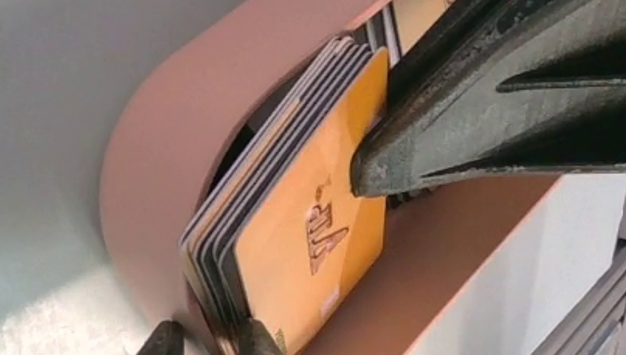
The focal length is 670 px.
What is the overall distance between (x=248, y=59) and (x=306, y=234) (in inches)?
1.66

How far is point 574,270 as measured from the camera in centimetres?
50.0

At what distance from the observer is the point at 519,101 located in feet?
0.508

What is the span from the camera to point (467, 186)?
24.1 cm

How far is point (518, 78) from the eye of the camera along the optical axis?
150mm

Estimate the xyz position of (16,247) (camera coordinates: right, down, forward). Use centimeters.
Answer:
(-6.5, 1.5, 13.8)

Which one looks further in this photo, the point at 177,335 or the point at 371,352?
the point at 371,352

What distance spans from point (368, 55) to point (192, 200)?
46 mm

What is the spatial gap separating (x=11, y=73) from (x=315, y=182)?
0.066 metres

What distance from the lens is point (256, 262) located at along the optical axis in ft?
0.451

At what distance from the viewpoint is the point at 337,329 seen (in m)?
0.199

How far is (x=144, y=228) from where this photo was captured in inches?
5.27

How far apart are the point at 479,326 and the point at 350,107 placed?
0.265 meters

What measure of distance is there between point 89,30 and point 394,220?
12.5 cm

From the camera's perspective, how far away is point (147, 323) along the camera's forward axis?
173mm

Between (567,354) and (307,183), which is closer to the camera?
(307,183)

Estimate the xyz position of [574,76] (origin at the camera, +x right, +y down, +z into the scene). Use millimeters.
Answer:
(53, -20, 150)

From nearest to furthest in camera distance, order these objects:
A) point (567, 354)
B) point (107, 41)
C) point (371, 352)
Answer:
point (107, 41) → point (371, 352) → point (567, 354)

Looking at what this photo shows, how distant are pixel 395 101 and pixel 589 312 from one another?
1.523 ft

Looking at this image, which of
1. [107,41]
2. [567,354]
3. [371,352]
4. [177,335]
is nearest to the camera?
[177,335]

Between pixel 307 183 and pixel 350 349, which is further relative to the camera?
pixel 350 349

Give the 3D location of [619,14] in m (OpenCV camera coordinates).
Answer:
(0.059, -0.031, 0.145)

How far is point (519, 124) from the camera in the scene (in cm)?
16.0
